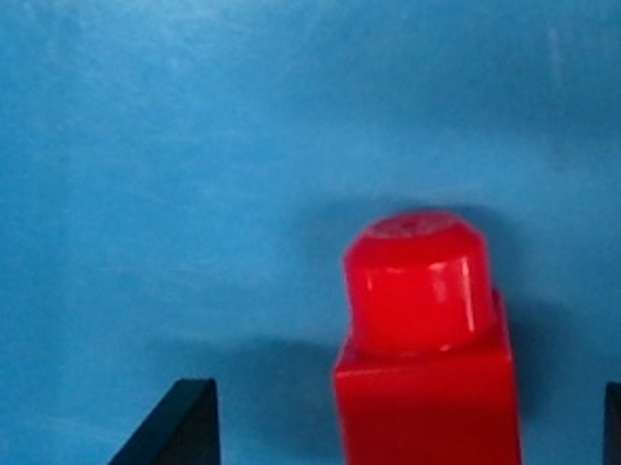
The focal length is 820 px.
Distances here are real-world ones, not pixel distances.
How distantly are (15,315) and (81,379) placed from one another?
1.9 centimetres

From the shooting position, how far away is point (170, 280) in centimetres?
17.8

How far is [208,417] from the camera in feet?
0.527

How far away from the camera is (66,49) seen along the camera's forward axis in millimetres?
167

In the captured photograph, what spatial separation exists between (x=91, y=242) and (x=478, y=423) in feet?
0.284

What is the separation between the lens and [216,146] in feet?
0.551

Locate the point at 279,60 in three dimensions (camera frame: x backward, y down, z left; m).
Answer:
(-0.161, -0.034, 0.006)

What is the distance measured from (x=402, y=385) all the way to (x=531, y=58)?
0.066 m

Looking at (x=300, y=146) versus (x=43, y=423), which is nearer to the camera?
(x=300, y=146)

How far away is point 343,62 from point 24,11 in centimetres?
6.2

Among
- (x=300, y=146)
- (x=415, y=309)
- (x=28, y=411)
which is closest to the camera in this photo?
(x=415, y=309)

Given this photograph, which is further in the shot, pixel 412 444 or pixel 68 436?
pixel 68 436

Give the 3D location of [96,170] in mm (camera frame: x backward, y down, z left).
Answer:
(-173, -13, 42)

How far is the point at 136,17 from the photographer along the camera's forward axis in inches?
6.40

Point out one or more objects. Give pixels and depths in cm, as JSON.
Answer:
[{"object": "red block", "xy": [427, 423], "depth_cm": 14.5}]

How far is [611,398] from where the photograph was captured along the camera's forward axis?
14.4cm

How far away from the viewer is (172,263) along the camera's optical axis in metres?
0.177

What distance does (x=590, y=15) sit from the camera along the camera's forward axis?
5.81 inches
